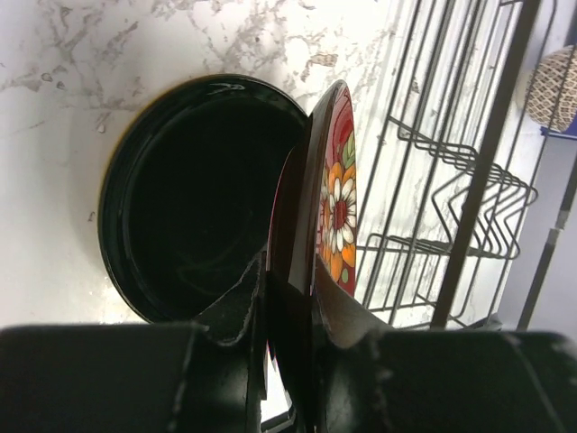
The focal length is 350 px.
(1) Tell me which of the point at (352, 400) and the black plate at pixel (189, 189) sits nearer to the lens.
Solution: The point at (352, 400).
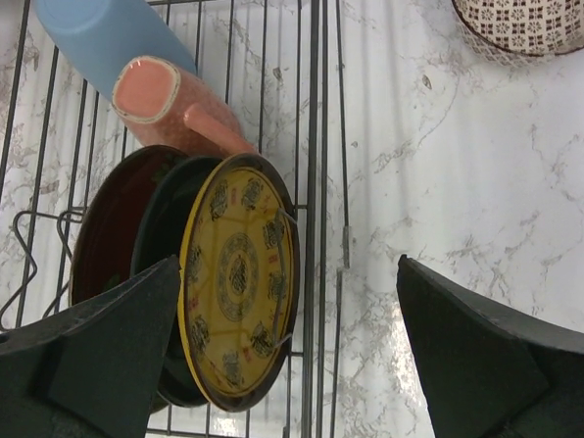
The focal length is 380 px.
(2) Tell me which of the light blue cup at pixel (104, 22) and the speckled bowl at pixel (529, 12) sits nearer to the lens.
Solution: The light blue cup.
